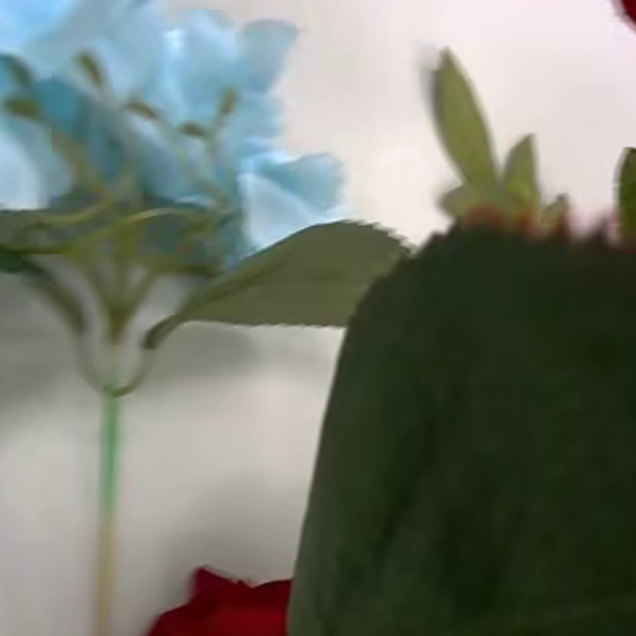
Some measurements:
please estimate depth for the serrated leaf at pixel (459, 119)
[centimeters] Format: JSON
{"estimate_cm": 39.8}
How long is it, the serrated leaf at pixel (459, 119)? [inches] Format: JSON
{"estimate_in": 2.7}
